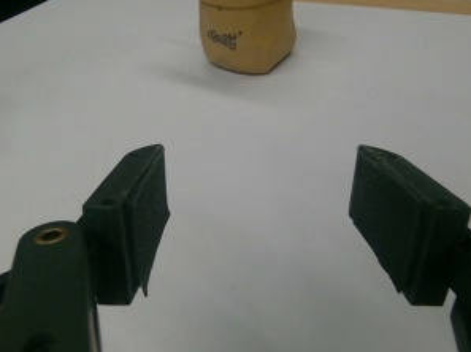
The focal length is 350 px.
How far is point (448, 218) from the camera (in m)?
0.067
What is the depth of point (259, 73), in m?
0.296
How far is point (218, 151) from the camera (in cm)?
23.8
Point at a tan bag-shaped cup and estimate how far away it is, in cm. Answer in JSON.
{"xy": [248, 29], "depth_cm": 26.8}
